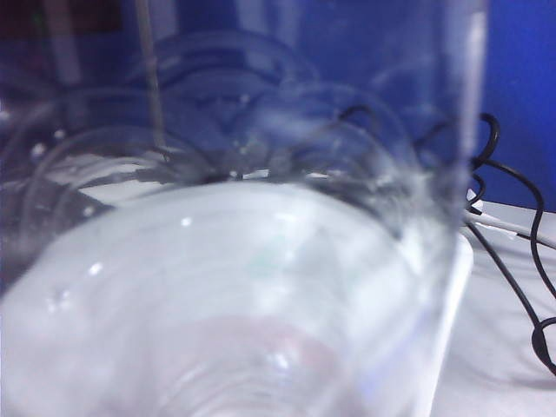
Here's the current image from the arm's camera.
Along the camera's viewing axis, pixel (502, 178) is 0.36 meters out.
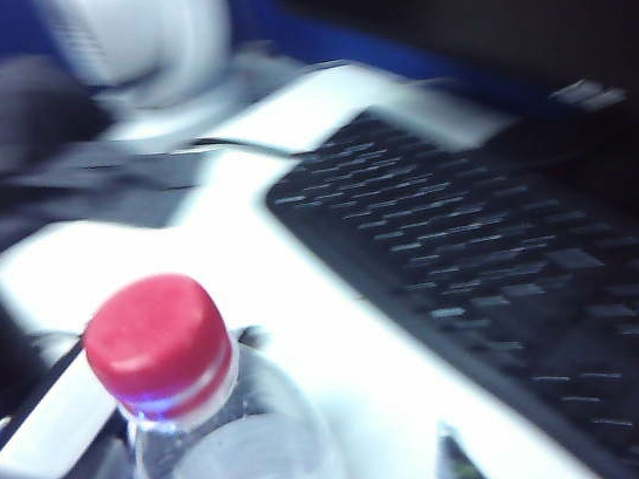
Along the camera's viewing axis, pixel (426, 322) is 0.36 meters out.
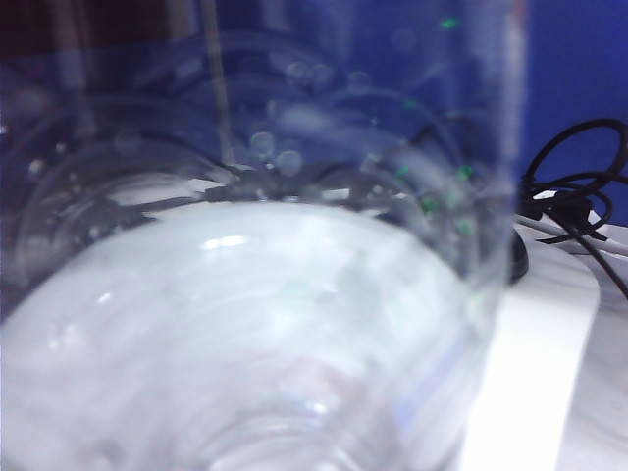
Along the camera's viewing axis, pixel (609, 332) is 0.26 meters out.
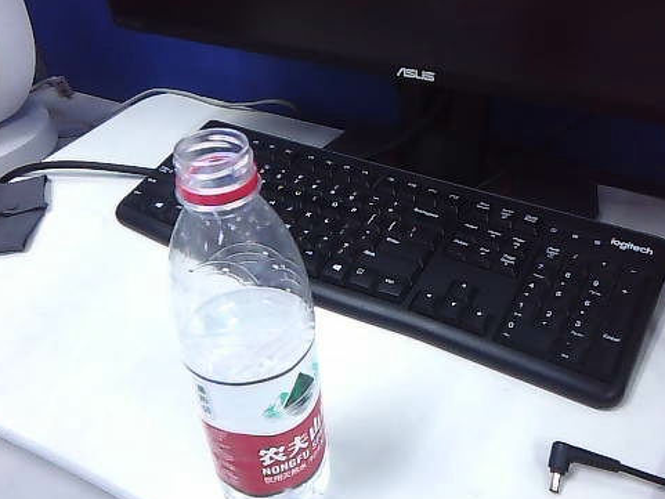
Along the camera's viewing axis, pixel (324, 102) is 0.69 meters out.
